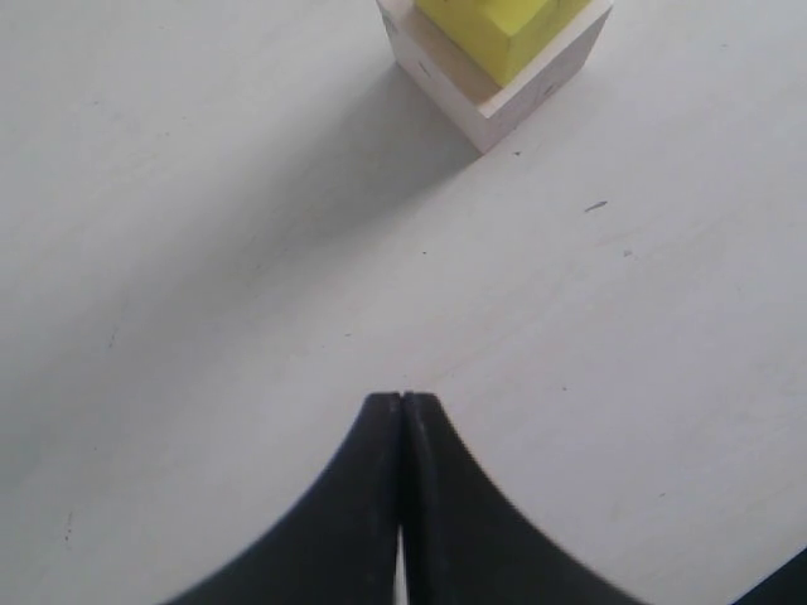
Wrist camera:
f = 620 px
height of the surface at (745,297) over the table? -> It's 0.000 m up.
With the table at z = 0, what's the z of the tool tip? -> The drop is 0.252 m.
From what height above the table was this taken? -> It's 0.372 m up.
